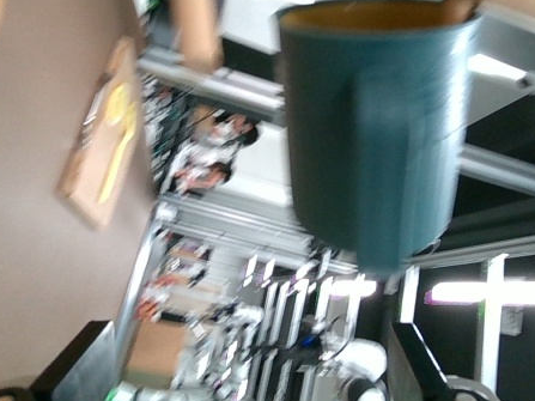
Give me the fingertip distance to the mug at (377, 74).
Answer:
9.9 cm
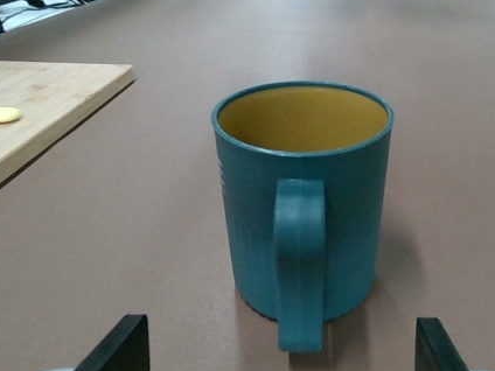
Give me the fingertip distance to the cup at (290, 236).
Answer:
3.5 cm
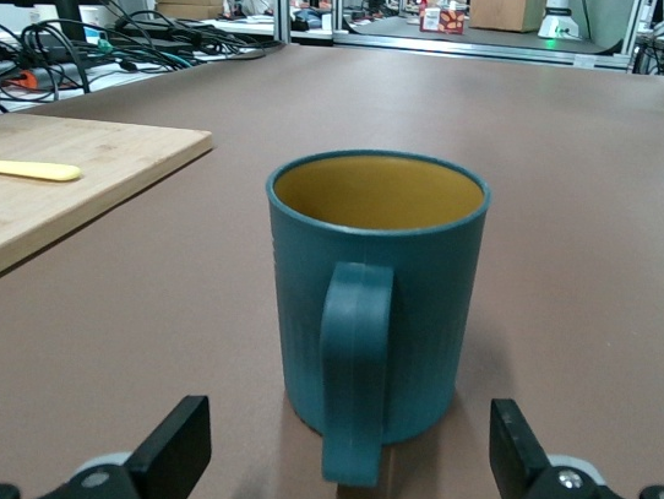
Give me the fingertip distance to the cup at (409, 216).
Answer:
8.5 cm
